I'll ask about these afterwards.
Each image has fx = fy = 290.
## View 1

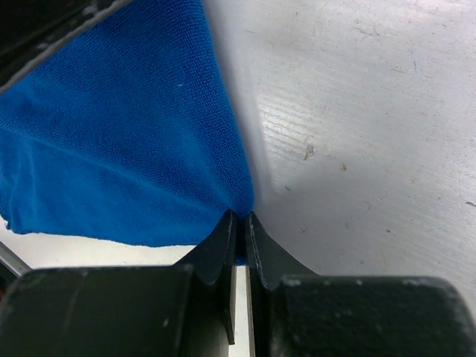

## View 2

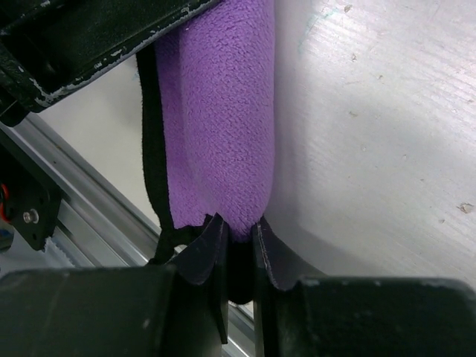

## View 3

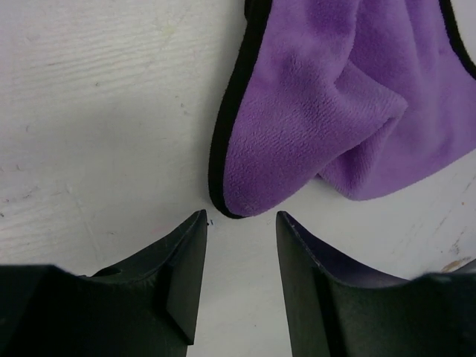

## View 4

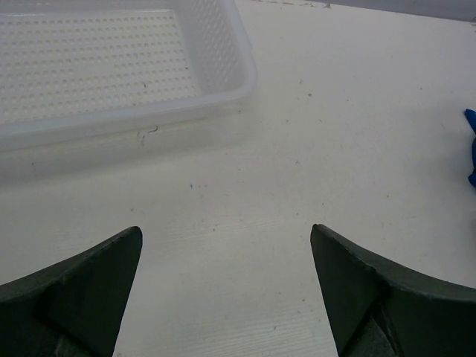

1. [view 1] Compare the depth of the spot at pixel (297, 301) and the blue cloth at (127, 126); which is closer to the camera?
the spot at pixel (297, 301)
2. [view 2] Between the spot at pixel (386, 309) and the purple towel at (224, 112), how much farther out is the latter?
approx. 89 mm
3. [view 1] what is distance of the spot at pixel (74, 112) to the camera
approx. 173 mm
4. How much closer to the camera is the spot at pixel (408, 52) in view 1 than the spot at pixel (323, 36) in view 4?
427 mm
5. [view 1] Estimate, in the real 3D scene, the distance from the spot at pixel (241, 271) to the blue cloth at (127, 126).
approx. 103 mm
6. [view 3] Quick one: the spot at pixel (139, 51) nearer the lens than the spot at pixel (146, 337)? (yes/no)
no
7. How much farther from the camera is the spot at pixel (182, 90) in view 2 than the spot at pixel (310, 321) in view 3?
59 mm
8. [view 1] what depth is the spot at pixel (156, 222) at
approx. 179 mm
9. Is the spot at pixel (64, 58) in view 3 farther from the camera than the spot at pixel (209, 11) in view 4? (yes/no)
no
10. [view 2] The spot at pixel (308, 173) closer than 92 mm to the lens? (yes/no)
no
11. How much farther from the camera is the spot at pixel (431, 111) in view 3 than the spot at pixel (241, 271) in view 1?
61 mm
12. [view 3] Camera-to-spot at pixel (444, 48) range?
approx. 230 mm
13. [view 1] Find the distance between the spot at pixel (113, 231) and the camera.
approx. 205 mm
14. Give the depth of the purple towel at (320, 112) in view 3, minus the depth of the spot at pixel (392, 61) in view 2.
29 mm
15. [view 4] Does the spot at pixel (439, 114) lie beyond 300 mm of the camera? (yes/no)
yes
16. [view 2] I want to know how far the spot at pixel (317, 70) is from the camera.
approx. 132 mm
